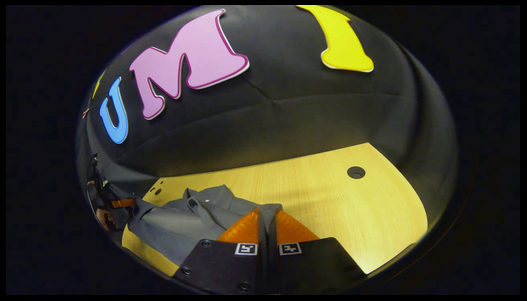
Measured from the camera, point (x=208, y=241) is 6 cm away.
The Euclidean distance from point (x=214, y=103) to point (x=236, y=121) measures 8 cm.
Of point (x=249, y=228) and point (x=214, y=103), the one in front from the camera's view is point (x=249, y=228).
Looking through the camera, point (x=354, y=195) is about 23 cm away.
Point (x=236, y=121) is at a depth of 31 cm.
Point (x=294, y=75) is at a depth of 22 cm.
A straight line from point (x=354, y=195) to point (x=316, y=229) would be 12 cm long.
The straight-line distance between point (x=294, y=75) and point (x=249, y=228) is 30 cm.
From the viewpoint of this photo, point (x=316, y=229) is 20 cm away.
